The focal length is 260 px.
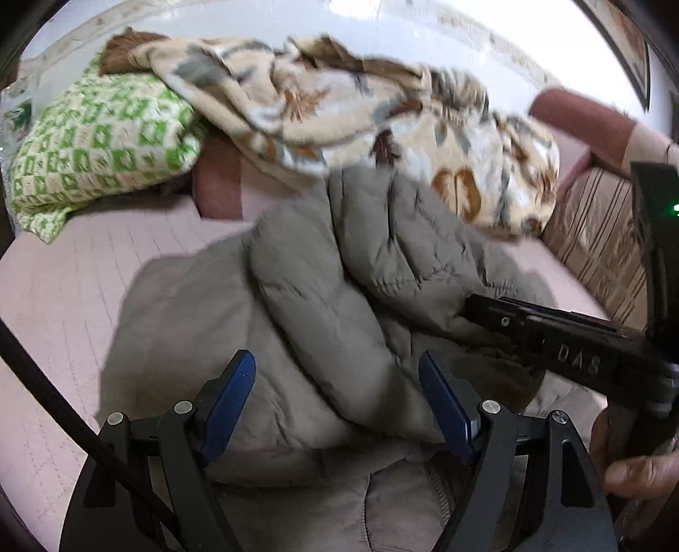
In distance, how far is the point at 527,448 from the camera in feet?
0.173

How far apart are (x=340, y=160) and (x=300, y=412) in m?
0.353

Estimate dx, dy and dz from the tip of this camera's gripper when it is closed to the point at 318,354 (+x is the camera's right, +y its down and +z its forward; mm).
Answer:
(-10, 3, 5)

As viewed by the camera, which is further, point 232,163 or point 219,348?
point 232,163

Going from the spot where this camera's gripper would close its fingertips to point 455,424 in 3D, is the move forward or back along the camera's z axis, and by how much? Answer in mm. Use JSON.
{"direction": "back", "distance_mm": 62}

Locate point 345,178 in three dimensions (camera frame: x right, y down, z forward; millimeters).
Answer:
(6, -87, 206)

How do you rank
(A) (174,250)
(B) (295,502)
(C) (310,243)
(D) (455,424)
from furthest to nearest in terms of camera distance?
(A) (174,250) → (C) (310,243) → (B) (295,502) → (D) (455,424)

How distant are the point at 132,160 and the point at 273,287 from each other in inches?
12.12

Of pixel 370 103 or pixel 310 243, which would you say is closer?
pixel 310 243

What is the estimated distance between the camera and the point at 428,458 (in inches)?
5.72

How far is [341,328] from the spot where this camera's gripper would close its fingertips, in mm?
15

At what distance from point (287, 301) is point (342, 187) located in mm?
105

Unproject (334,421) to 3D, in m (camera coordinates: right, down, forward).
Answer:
(-0.002, 0.075, 0.128)

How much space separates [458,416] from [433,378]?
0.027 metres

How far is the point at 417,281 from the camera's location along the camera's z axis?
15.7 cm

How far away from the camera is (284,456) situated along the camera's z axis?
12.0 cm

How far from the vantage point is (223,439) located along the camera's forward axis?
6.9cm

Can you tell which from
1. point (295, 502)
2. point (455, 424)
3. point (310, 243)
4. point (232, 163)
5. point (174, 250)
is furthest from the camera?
point (232, 163)

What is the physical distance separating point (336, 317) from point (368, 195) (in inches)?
3.90

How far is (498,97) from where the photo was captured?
572 mm

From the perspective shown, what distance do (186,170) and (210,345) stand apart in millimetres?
288

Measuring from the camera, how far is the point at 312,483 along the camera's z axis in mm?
120

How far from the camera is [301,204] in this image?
0.196 metres

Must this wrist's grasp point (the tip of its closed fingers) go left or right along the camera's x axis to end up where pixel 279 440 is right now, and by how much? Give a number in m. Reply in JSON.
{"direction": "left", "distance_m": 0.031}

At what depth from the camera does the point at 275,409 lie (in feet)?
0.413

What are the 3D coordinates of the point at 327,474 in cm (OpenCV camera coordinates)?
(-0.6, 11.0, 12.2)

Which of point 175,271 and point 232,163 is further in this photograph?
point 232,163
